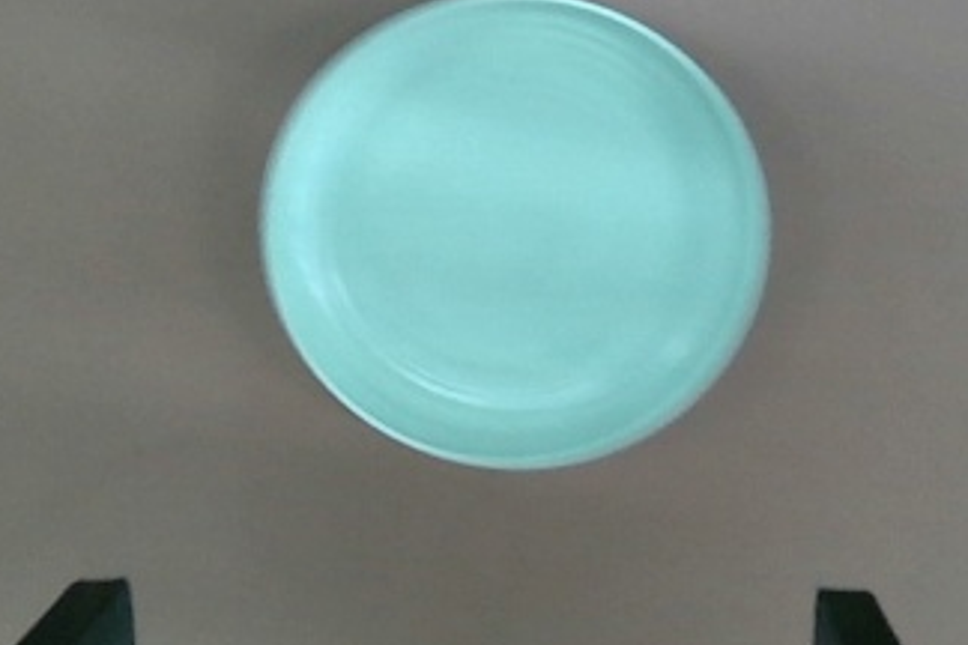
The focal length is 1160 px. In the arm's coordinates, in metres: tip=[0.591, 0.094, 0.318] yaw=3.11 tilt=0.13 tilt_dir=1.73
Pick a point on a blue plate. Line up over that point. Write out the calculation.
Blue plate: pixel (515, 219)
Going straight down, the gripper lands at: (505, 150)
Offset right in the picture ≈ 0.004 m
Offset up in the picture ≈ -0.029 m
Picture right, in the arm's axes = (cos(yaw), sin(yaw)) = (cos(3.11), sin(3.11)) = (-1.000, 0.032)
Picture up, in the arm's axes = (-sin(yaw), cos(yaw)) = (-0.032, -1.000)
Move = offset right · picture right + offset up · picture up = 0.004 · (-1.000, 0.032) + (-0.029) · (-0.032, -1.000) = (-0.003, 0.029) m
New position = tip + move = (0.591, 0.094) + (-0.003, 0.029) = (0.588, 0.123) m
Length of the move = √((-0.003)² + 0.029²) = 0.029 m
Lined up to begin with (within 0.02 m)? 0.029 ≥ 0.02, so no
